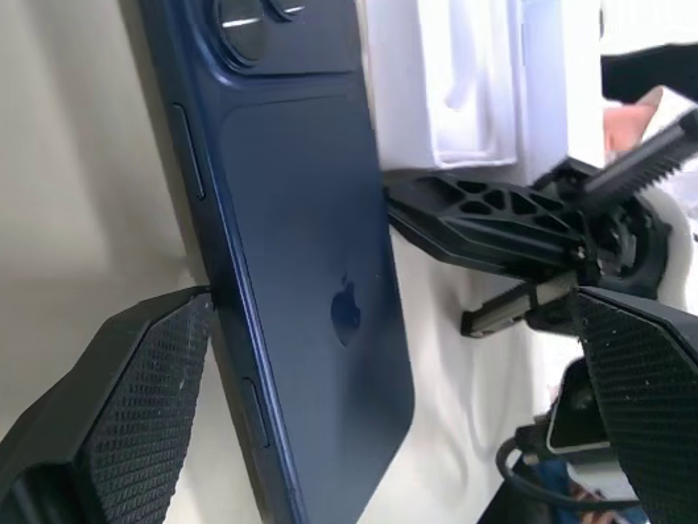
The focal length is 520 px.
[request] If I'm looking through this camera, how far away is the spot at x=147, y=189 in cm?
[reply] about 10.1 cm
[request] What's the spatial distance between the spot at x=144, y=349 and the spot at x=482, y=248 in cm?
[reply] about 11.7 cm
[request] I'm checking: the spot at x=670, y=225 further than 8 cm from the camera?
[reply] yep
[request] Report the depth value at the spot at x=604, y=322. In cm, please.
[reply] about 9.1 cm
